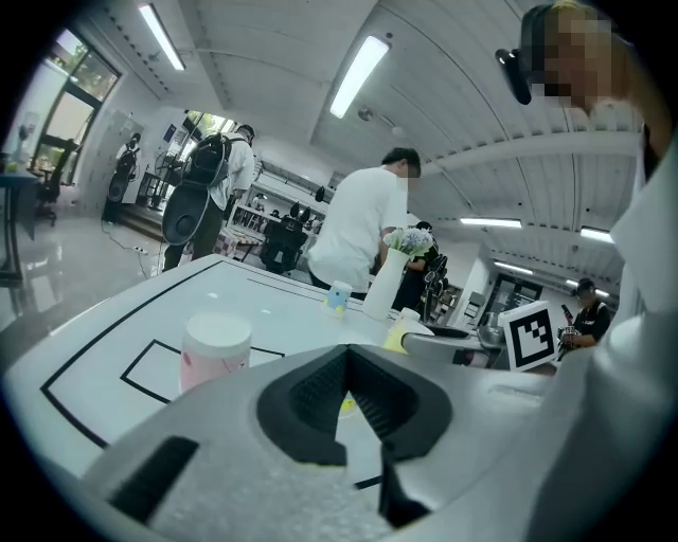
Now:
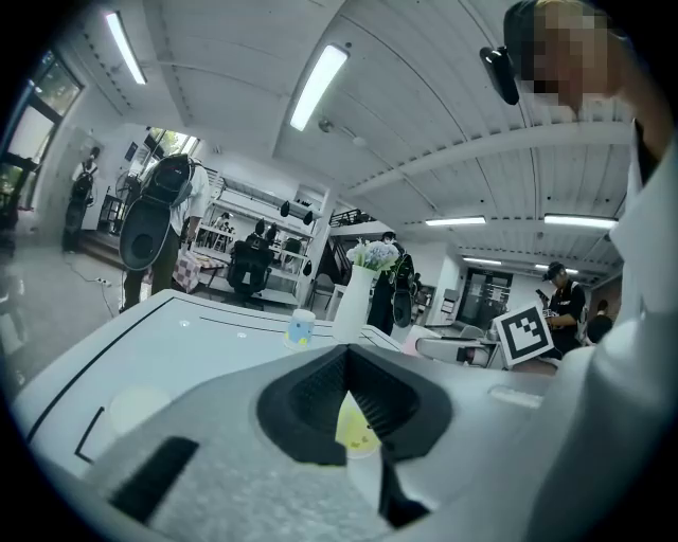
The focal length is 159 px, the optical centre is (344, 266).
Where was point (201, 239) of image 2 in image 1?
[237, 218]
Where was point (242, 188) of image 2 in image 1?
[279, 172]
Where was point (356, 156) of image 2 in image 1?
[394, 146]
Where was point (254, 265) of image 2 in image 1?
[287, 245]
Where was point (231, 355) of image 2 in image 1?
[278, 310]
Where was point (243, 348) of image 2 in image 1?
[287, 307]
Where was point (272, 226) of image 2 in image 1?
[306, 210]
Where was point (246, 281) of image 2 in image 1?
[278, 259]
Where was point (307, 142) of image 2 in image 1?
[346, 130]
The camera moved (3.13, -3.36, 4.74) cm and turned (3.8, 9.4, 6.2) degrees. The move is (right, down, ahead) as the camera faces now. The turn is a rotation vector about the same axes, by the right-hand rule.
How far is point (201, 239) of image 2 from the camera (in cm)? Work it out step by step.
In image 1: (237, 218)
Lens distortion: too large to triangulate
Estimated depth ≈ 221.4 cm
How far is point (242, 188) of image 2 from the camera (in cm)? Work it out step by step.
In image 1: (279, 172)
Lens distortion: too large to triangulate
Estimated depth ≈ 244.1 cm
